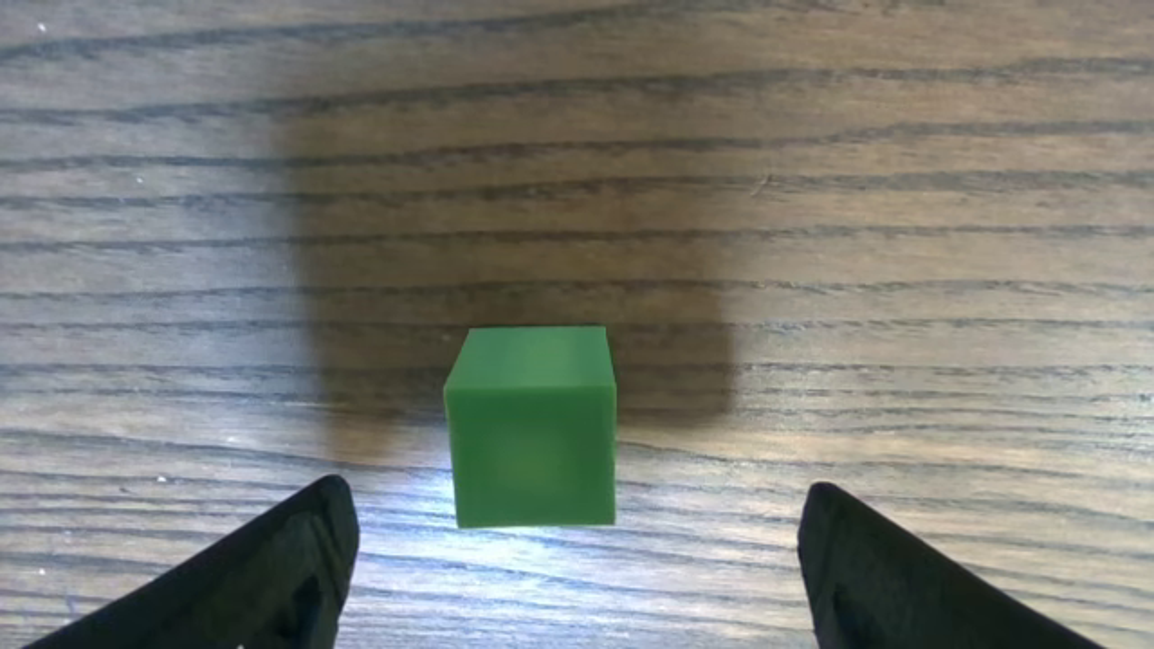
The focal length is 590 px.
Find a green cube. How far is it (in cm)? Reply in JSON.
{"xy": [532, 428], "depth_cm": 9.0}
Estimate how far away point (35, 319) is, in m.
0.112
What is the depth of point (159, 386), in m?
0.116
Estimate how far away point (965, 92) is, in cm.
10.4
